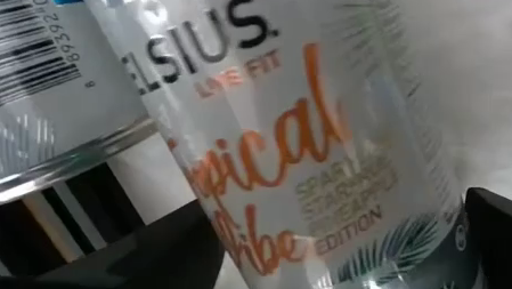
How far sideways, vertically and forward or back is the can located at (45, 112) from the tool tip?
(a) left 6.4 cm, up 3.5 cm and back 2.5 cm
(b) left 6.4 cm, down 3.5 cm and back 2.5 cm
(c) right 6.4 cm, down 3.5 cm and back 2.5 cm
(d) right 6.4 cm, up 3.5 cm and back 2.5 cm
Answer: a
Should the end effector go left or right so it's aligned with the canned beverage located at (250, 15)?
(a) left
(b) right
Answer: a
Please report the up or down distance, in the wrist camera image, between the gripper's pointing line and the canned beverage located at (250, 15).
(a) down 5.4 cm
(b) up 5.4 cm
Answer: b
